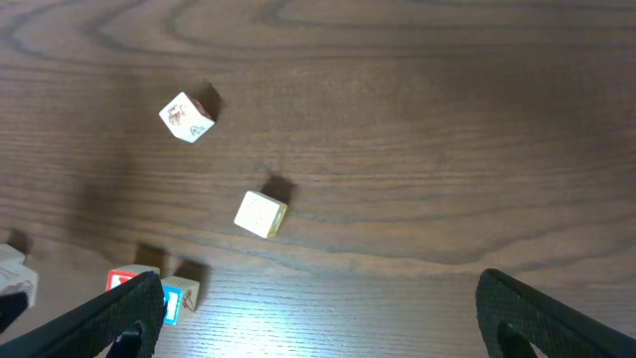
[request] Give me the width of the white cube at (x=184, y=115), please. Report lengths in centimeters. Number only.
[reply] 3.4
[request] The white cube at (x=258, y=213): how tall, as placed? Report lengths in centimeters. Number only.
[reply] 3.0
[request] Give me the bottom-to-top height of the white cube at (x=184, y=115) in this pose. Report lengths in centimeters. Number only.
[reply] 3.0
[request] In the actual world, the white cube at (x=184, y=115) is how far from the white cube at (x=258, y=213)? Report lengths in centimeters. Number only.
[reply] 11.1
